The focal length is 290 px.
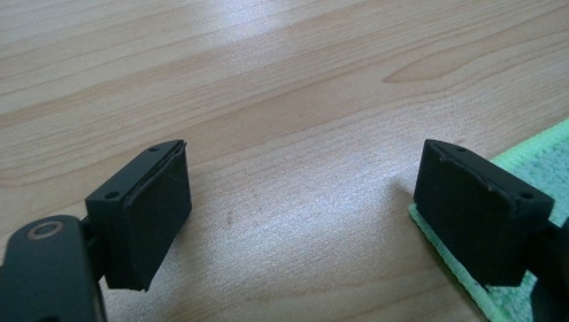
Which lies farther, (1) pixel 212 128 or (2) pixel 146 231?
(1) pixel 212 128

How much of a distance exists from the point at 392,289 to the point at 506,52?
119 mm

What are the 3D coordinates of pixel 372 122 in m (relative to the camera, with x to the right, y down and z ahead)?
(0.035, -0.015, 0.115)

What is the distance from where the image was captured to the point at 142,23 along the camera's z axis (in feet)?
0.449

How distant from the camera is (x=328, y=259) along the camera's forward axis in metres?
0.094

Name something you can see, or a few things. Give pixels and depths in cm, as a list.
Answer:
- green cloth (537, 168): 9.3 cm

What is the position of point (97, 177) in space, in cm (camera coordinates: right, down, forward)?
(-6.8, 0.6, 10.5)

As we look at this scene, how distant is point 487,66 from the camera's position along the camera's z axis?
12.8 cm

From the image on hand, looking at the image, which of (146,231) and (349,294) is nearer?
(146,231)

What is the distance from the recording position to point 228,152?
0.359 ft

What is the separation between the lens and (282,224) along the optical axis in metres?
0.098

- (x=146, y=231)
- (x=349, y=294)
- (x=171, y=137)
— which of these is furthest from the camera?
(x=171, y=137)

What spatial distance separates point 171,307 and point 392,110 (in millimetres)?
106

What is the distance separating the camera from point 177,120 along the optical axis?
0.115 m

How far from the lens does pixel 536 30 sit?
0.138 metres

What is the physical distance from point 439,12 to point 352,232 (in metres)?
0.119

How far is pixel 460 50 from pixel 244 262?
13.1 centimetres

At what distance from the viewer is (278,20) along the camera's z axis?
0.138 metres
